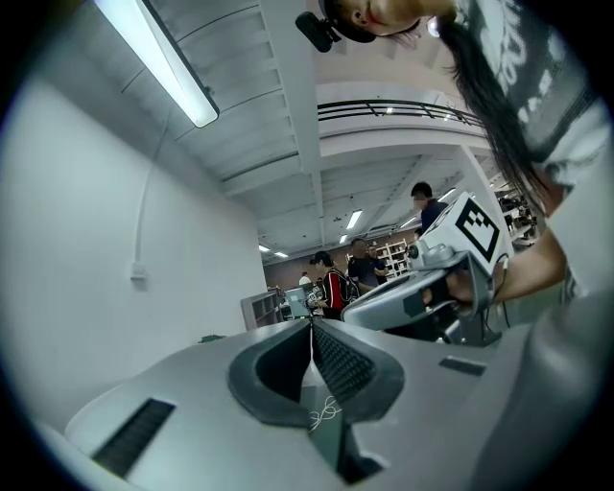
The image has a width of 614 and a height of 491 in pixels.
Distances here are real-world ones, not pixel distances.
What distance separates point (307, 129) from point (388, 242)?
14.177 feet

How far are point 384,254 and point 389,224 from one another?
1.001 m

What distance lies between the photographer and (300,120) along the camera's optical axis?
103.0 cm

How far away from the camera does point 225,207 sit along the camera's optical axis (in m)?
1.835

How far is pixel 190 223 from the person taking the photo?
44.55 inches

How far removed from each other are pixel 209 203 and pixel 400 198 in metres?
4.057

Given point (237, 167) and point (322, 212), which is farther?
point (322, 212)

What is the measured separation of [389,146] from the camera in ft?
5.035

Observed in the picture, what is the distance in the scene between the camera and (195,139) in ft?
3.452

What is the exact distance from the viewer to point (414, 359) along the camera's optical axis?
4.3cm

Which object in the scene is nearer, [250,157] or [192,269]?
[192,269]

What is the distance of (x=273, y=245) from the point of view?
413.7cm

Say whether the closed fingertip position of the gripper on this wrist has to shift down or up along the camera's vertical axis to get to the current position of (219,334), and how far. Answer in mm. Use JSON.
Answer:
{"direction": "down", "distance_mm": 784}

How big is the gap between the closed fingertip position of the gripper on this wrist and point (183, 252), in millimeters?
1377

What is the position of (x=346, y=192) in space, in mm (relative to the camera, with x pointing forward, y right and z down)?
(3009, 851, -1166)

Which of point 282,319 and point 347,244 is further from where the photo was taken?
point 347,244

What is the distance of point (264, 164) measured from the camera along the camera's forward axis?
1.747 meters

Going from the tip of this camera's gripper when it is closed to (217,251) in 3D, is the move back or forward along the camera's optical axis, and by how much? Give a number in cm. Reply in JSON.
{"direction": "forward", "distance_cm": 135.3}

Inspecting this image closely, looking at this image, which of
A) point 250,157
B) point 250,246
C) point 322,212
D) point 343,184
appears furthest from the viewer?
point 322,212

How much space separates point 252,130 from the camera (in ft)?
4.008

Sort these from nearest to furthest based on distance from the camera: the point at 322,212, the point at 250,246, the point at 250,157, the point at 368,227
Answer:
the point at 250,157 → the point at 250,246 → the point at 322,212 → the point at 368,227

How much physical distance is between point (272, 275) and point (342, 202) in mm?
3001

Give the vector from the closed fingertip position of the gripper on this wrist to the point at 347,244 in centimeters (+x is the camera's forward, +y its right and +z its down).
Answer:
(450.7, 128.9, -9.2)

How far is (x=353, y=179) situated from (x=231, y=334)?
3.086 metres

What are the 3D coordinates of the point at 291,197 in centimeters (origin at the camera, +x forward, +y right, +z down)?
(271.3, -32.7, -93.8)

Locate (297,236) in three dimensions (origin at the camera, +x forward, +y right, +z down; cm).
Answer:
(417.7, -29.5, -25.8)

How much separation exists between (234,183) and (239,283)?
1367 millimetres
